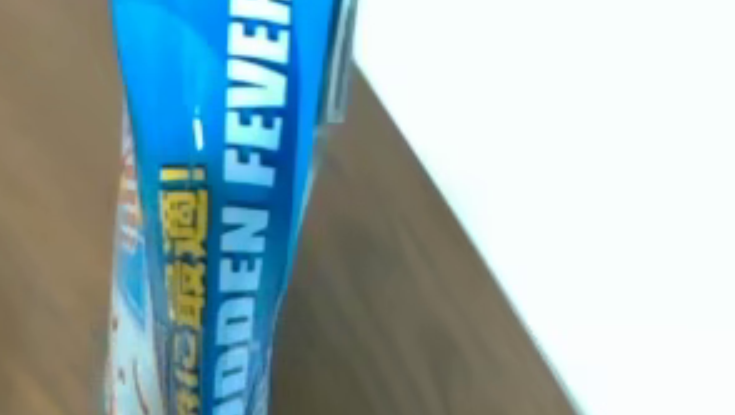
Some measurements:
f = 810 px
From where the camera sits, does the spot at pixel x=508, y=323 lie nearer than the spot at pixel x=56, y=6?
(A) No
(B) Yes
A
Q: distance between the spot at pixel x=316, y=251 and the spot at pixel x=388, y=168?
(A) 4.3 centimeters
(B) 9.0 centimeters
B
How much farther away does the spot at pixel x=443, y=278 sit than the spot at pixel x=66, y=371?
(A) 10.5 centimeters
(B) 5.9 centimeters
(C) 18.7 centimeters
C
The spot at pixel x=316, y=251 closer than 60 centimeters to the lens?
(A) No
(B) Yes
B
